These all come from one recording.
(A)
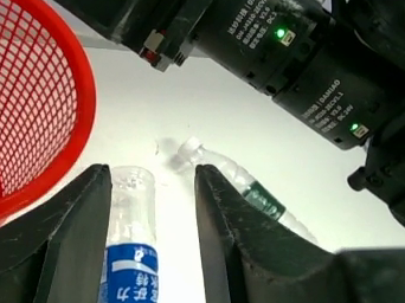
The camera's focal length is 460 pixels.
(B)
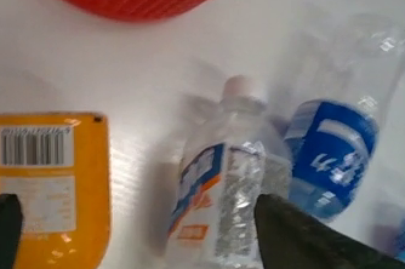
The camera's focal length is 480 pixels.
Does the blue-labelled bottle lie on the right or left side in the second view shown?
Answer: right
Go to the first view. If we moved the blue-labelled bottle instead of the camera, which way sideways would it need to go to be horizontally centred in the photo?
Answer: right
